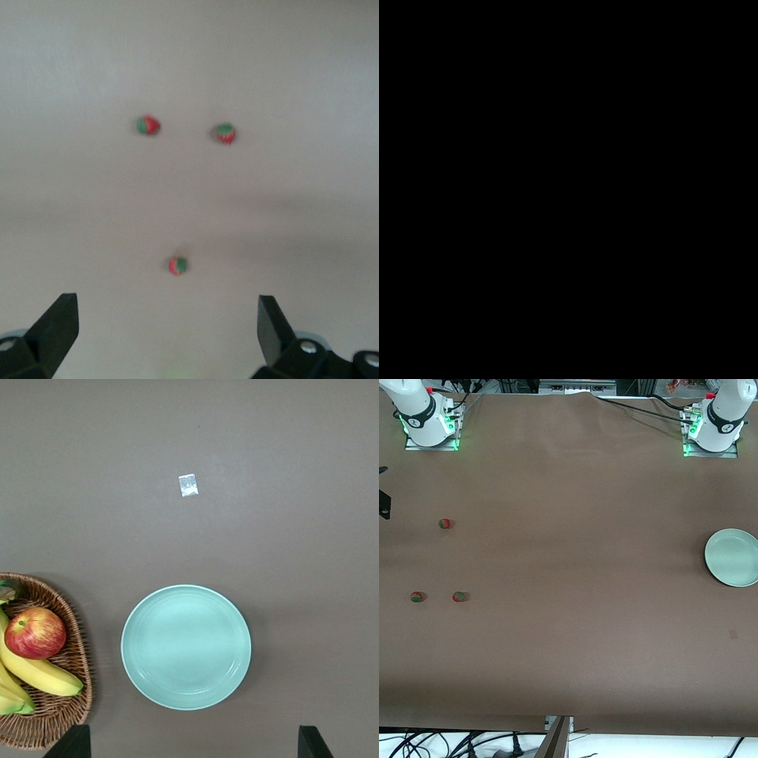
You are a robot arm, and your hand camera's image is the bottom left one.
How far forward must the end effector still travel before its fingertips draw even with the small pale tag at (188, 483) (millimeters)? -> 372 mm
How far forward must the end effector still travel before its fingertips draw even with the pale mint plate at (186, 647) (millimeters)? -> 386 mm
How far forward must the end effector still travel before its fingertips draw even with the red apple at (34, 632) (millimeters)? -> 312 mm
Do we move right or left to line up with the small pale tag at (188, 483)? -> left
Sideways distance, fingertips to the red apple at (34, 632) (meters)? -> left: 0.239 m
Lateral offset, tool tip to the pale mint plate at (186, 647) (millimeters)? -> left: 40 mm
